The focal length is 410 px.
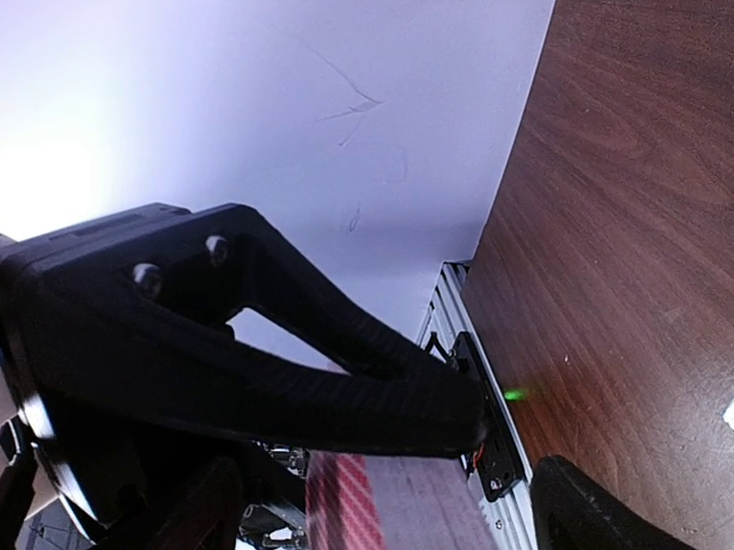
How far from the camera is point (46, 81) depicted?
341 mm

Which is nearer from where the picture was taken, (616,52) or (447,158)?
(616,52)

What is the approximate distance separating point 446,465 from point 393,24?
0.420m

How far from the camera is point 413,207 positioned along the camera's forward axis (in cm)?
51.0

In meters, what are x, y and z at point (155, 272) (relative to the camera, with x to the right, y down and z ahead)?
(-0.039, 0.000, 0.067)

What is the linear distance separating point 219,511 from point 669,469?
243 millimetres

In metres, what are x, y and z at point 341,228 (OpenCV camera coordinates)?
(-0.033, -0.059, 0.523)

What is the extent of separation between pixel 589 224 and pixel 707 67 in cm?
14.9

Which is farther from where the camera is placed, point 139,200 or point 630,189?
point 139,200

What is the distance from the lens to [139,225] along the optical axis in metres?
0.084

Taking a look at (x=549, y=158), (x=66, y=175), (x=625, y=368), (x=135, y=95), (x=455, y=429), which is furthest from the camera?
(x=66, y=175)

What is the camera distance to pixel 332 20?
35.9cm

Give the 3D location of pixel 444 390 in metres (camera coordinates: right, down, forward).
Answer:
(0.013, 0.020, 0.068)

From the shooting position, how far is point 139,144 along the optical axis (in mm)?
415

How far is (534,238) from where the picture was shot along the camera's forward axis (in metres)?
0.354

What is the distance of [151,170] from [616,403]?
52.7 cm

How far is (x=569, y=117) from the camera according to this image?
0.300 metres

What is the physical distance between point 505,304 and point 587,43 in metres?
0.264

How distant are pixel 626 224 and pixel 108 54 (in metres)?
0.521

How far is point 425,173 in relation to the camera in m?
0.480

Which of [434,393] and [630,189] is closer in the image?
[434,393]

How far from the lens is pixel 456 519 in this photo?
0.165 feet

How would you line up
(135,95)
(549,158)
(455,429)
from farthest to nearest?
(135,95) → (549,158) → (455,429)
